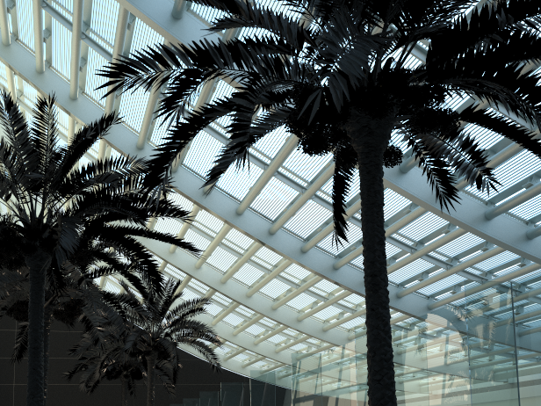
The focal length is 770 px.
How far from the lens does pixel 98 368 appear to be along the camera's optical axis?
83.5 feet

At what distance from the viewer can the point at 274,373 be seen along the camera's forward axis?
49.1 ft

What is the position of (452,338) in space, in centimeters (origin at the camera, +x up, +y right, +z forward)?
(-147, 200, 819)

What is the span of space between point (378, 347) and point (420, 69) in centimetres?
280

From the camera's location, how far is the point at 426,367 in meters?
8.72

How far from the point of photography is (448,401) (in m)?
8.14

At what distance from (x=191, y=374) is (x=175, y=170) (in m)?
19.5

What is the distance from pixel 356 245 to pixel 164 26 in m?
7.49

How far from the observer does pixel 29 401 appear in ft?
38.0

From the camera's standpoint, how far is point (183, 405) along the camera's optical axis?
22.6 m

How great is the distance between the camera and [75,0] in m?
15.5

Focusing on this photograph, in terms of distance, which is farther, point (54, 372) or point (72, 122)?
point (54, 372)

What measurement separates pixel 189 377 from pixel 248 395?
20.4 meters

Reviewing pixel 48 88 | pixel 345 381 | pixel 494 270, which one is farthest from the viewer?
pixel 48 88

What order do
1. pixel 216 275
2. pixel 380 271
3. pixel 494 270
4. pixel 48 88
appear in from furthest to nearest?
pixel 216 275 → pixel 48 88 → pixel 494 270 → pixel 380 271

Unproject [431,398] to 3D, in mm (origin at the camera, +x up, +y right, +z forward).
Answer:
(-2234, 1853, 8519)

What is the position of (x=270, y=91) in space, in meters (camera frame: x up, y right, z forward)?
(1.16, 0.01, 8.43)

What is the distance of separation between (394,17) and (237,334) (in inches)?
967

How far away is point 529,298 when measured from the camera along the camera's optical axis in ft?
22.6

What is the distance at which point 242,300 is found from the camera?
25.4 meters

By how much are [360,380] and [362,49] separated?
4.69m

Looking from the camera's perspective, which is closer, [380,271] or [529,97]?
[529,97]

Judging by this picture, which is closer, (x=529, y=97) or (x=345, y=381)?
(x=529, y=97)
